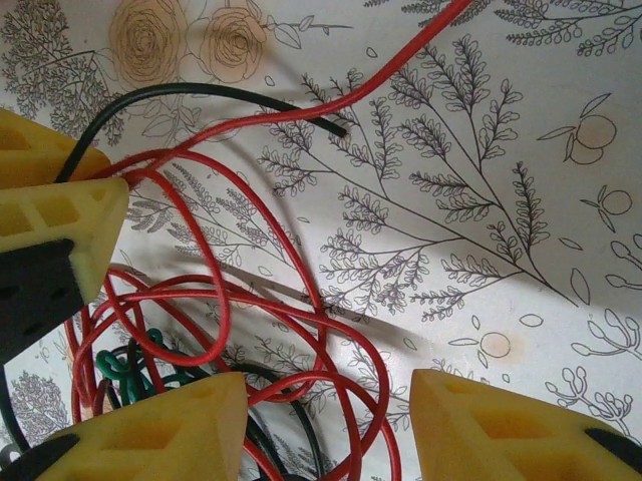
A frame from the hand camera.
The spot at pixel (309, 52) sits 13 centimeters from the camera.
The spot at pixel (502, 179) is at a depth of 12 centimeters.
Judging by eye, the spot at pixel (82, 113) is 18 centimeters from the camera.
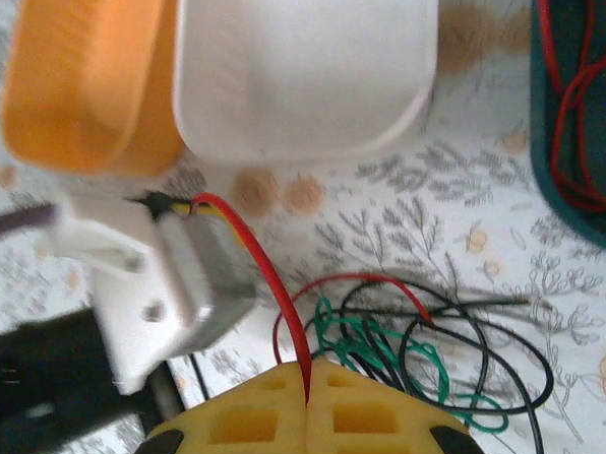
The spot at pixel (368, 227) sits 27 centimeters from the camera.
The spot at pixel (602, 374) is at a depth of 21 centimeters.
Judging by eye, the spot at pixel (520, 258) is 23 centimeters from the camera.
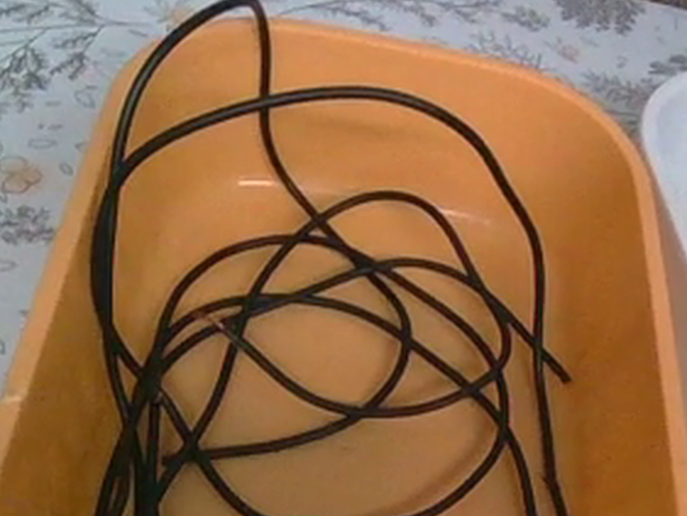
The spot at pixel (77, 155) sits 36 centimeters from the camera.
The spot at pixel (45, 55) is at a depth of 40 centimeters.
Judging by eye, the spot at pixel (426, 103) is 32 centimeters from the camera.
